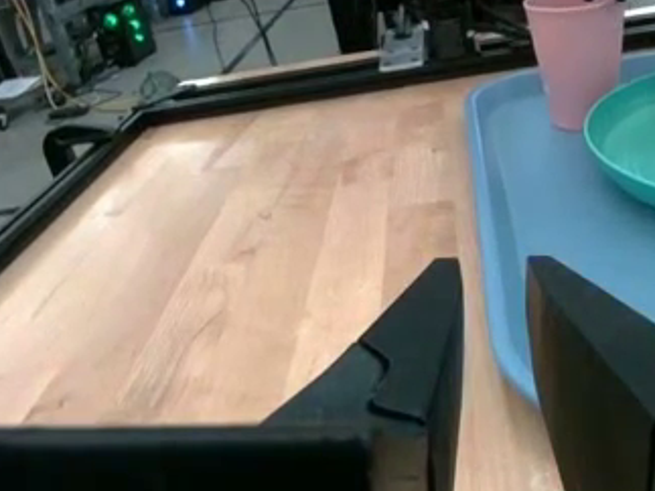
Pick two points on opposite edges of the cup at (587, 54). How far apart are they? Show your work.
True size: about 6.6 cm
Endpoints: (539, 65), (620, 47)
Size in pixels = sqrt((620 - 539)^2 + (65 - 47)^2) = 83 px
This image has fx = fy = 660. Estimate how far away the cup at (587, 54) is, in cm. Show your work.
Depth = focal length * true size / size in pixels = 660 * 6.6 / 83 = 52.5 cm
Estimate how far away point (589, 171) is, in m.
0.483
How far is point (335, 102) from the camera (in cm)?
74.1
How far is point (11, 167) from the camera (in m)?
3.281
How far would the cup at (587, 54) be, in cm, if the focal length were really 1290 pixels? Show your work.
Depth = focal length * true size / size in pixels = 1290 * 6.6 / 83 = 102.6 cm
